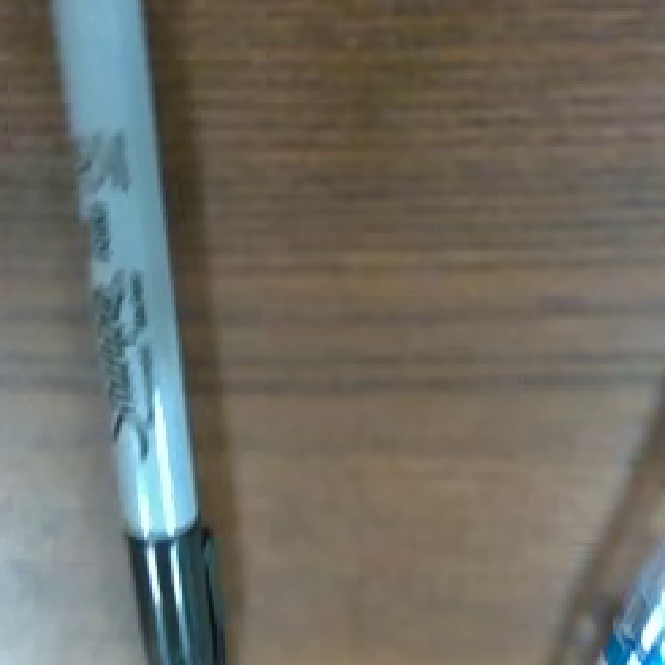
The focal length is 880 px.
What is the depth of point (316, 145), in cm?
12.1
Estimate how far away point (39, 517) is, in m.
0.156
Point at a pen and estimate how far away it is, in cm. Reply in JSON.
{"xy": [99, 12], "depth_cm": 10.9}
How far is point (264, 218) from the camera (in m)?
0.127
